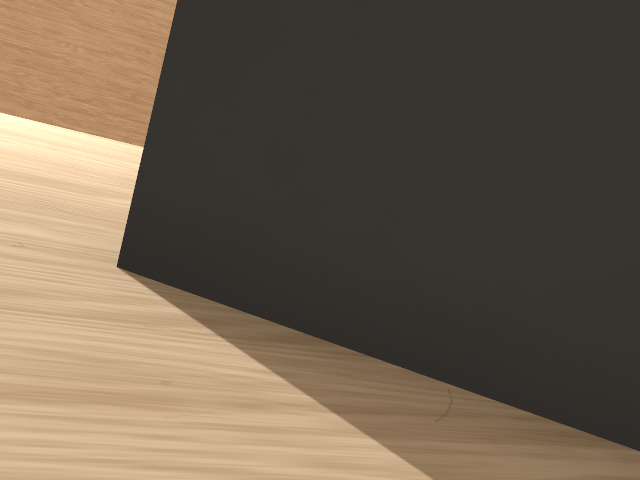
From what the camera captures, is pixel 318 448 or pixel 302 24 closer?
pixel 318 448

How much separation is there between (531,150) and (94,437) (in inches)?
5.68

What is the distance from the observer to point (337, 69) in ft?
0.649

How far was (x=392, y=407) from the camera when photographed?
0.172 m

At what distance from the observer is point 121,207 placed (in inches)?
12.56

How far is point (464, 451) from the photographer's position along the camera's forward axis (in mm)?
159

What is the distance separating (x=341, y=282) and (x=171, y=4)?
2.834 meters

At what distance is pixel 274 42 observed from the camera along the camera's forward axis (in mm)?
201

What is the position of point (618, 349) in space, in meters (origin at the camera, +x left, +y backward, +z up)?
(-0.092, -0.190, -0.034)

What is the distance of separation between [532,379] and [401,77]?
10.5 cm

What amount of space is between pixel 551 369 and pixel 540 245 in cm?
4.0

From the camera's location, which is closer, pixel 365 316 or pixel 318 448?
pixel 318 448

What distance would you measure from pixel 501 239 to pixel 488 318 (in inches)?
1.02

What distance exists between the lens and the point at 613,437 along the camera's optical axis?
19.4 cm

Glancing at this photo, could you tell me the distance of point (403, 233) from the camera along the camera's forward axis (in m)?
0.200

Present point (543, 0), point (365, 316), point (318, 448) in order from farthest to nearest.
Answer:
point (365, 316)
point (543, 0)
point (318, 448)

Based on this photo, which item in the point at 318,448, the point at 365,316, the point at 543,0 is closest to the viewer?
the point at 318,448

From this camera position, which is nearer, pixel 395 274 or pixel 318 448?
pixel 318 448

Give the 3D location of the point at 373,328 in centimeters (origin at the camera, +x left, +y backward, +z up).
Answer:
(-1.8, -20.6, -3.0)

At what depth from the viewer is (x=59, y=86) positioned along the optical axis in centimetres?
268.5

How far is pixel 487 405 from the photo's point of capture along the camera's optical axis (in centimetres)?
19.4

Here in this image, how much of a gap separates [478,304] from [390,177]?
50mm

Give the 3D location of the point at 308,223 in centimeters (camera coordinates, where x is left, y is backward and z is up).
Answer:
(0.4, -20.6, 0.6)
